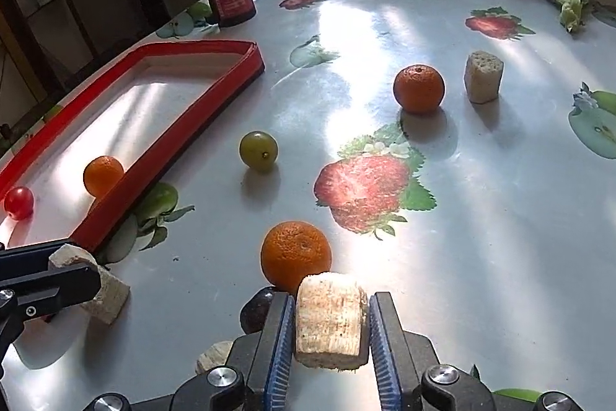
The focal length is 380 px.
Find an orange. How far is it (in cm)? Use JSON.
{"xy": [295, 249], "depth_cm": 17.4}
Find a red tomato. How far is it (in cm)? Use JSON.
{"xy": [17, 205], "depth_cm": 26.3}
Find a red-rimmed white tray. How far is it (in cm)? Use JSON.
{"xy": [144, 109], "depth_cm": 35.0}
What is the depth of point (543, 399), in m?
0.063
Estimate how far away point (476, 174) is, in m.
0.220
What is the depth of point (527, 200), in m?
0.200
